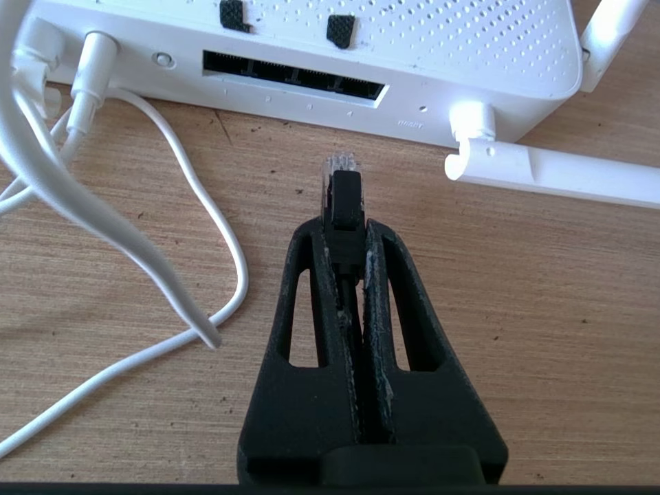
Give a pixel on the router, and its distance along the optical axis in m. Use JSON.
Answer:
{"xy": [415, 41], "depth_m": 0.139}

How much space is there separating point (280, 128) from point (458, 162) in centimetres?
6.2

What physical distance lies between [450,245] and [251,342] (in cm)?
7.8

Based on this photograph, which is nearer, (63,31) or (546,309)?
(63,31)

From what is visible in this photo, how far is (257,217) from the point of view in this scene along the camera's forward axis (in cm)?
14.2

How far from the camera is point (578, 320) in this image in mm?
161

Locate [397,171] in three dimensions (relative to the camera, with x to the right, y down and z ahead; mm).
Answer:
(24, -28, 165)

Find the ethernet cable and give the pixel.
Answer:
(342, 185)

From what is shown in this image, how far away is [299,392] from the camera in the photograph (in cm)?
7.5

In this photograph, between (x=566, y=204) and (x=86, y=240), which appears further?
(x=566, y=204)

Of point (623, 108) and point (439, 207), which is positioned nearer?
point (439, 207)

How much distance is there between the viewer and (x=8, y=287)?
0.380 feet

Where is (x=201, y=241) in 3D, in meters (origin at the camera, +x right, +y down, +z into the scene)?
(-0.041, -0.002, 0.135)

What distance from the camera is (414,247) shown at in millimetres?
155

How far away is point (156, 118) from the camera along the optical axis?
144 millimetres

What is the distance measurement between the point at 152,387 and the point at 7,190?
0.221ft

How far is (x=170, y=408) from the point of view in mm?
115

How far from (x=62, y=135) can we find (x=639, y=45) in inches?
10.48

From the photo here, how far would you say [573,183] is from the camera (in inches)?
5.93
